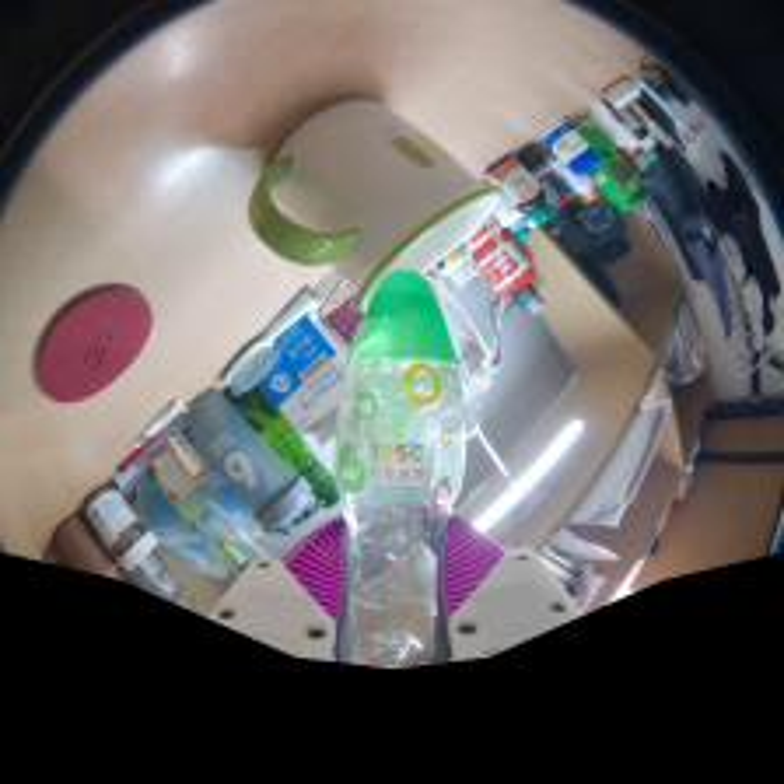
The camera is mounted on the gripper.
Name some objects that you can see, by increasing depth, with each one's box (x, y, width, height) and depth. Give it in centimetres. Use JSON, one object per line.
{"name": "white and green mug", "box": [248, 102, 252, 206], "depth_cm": 10.2}
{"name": "red and white container", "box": [486, 154, 53, 49], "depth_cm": 32.5}
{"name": "gray bottle", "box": [189, 388, 129, 140], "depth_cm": 34.1}
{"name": "clear plastic bag", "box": [200, 472, 66, 88], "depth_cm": 36.5}
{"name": "clear plastic bag", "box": [136, 472, 102, 112], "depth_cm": 37.3}
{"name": "blue and white box", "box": [259, 315, 87, 115], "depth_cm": 40.8}
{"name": "red and white container", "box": [469, 220, 67, 78], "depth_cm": 50.9}
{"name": "black bag", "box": [542, 206, 78, 98], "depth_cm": 55.4}

